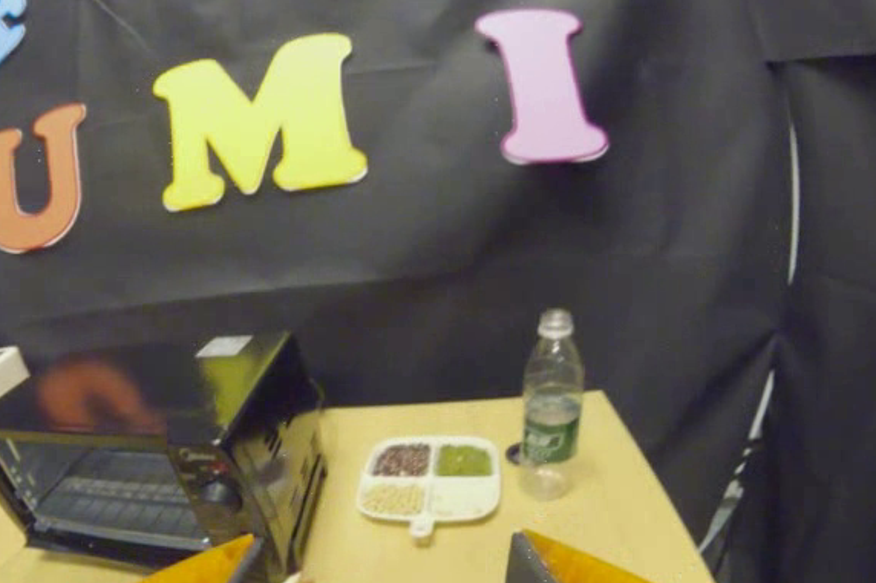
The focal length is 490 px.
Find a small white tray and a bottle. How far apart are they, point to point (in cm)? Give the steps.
Small white tray: pixel (455, 498), depth ≈ 51.2 cm
Bottle: pixel (550, 441), depth ≈ 49.1 cm
Difference across the image ≈ 12.3 cm
Depth difference = 51.2 − 49.1 = 2.1 cm
Total distance = √(difference across the image² + depth difference²) = √(12.3² + 2.1²) = 12.5 cm
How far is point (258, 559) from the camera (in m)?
0.13
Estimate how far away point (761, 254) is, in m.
0.66
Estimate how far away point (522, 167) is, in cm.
68.5
